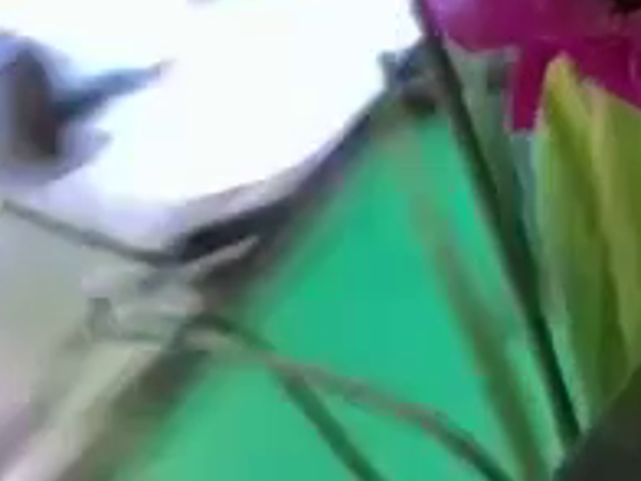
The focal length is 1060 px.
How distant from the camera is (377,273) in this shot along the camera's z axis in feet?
2.402

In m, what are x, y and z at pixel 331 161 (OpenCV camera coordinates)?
(0.012, -0.061, 0.853)

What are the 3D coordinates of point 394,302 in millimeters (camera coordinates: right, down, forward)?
(49, 40, 701)

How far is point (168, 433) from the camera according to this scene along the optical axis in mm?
691

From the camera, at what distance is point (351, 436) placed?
2.056 ft

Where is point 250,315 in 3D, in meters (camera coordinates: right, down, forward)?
(-0.042, 0.050, 0.747)

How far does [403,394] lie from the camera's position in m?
0.635

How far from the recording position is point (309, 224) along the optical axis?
0.806m

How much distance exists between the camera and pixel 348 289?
0.728m

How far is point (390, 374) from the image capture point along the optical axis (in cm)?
65.1

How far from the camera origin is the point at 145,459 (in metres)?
0.681

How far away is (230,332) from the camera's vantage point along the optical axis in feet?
2.441
